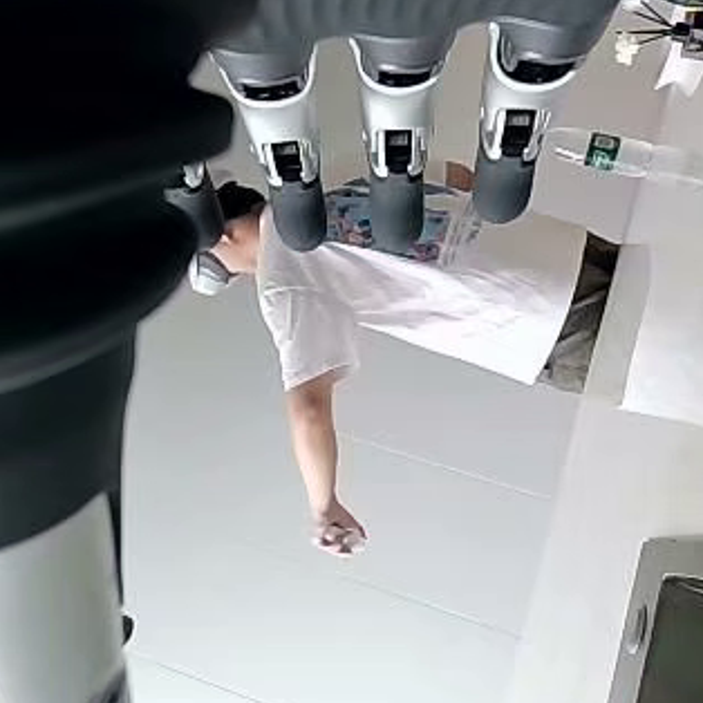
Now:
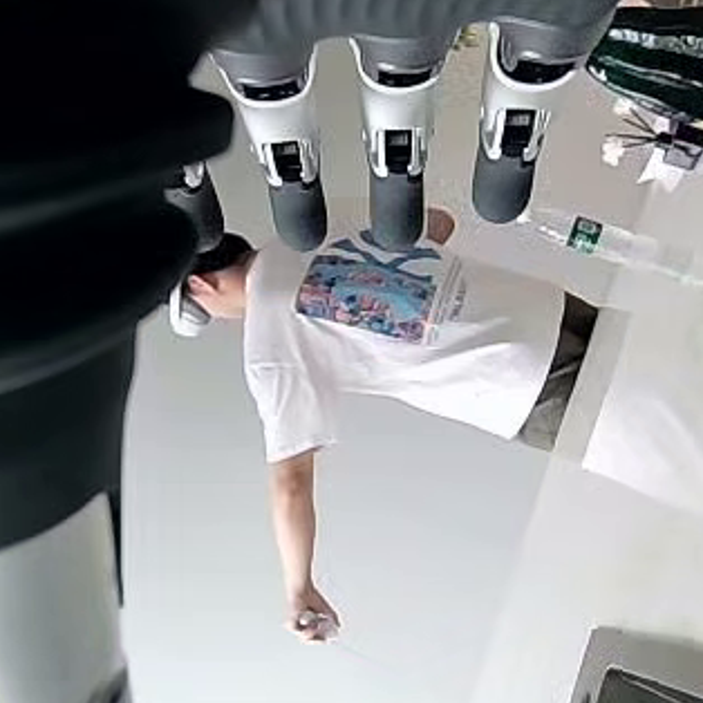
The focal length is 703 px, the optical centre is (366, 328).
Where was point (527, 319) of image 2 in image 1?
[548, 247]
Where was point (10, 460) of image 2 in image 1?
on the gripper
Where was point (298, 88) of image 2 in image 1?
on the gripper
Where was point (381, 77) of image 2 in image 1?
on the gripper
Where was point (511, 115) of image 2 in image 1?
on the gripper
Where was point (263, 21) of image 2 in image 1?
on the gripper
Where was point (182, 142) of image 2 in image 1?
on the gripper
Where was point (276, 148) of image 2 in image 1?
on the gripper
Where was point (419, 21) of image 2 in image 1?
on the gripper
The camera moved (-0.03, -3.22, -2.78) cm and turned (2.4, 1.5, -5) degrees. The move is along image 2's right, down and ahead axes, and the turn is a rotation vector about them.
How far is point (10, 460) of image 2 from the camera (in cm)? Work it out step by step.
Match in image 1: it moves with the camera, so can't triangulate
Depth ~ 5.6 cm
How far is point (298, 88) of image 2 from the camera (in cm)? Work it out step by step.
Match in image 1: it moves with the camera, so can't triangulate
Depth ~ 13.1 cm
